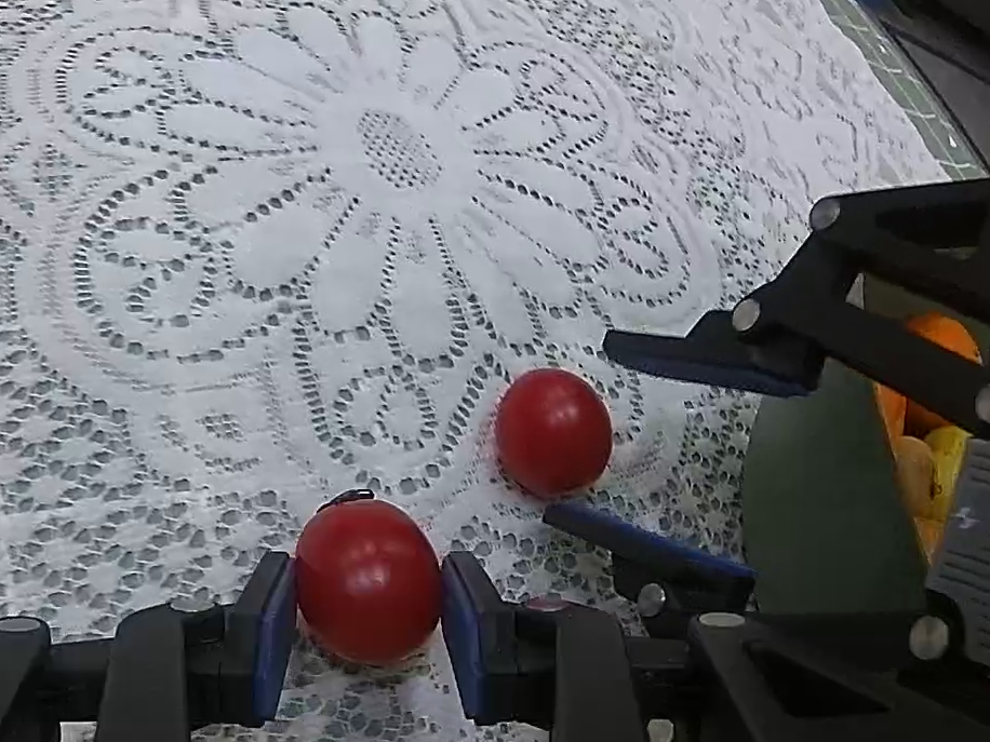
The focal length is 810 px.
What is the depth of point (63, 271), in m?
0.200
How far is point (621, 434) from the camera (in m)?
0.236
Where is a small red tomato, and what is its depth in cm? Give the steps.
Position in the image: (549, 427)
Edge pixels: (495, 433), (612, 433)
Apparent size = 612 - 495 = 117 px
Actual size ≈ 3.1 cm
Depth = focal length · actual size / apparent size = 810 · 3.1 / 117 = 21.5 cm
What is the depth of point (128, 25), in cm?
25.2
